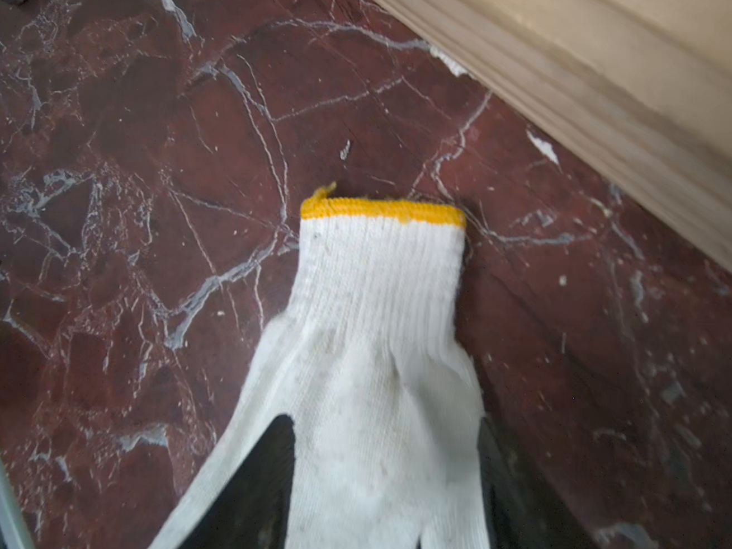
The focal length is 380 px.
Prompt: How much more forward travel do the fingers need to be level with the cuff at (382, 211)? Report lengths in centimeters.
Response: roughly 7.4 cm

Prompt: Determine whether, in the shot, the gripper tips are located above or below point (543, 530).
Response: above

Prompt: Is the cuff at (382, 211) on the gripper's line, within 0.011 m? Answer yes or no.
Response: no

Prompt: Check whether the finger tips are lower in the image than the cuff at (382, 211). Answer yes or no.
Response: yes

